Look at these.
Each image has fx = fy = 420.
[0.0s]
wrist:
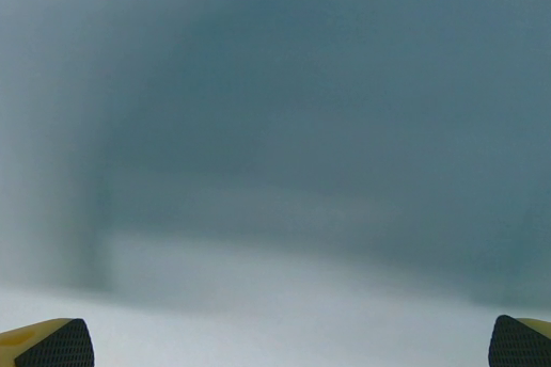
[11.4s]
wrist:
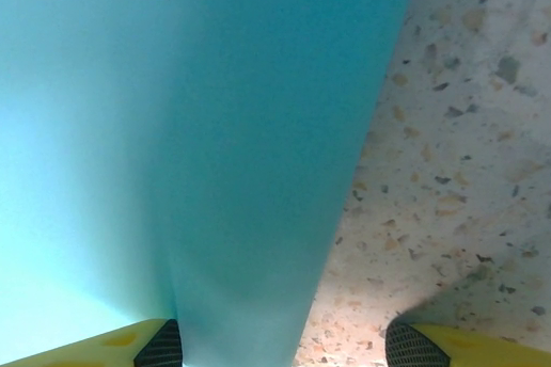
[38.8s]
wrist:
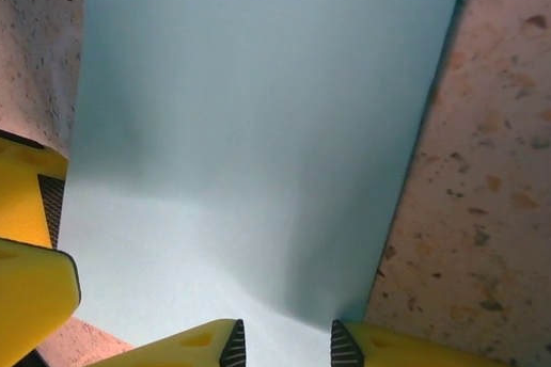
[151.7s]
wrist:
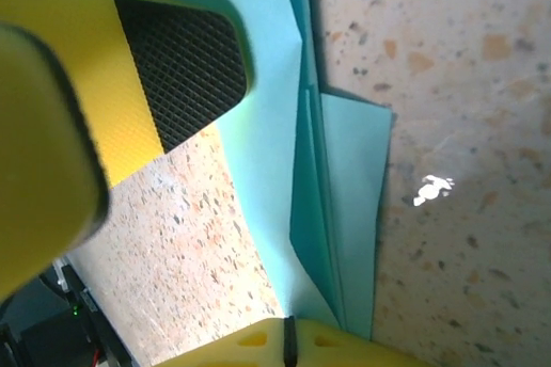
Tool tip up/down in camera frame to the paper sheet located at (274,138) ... Up.
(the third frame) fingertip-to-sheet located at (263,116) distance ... 1.9 in.
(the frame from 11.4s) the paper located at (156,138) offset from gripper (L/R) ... 1.0 in to the left.
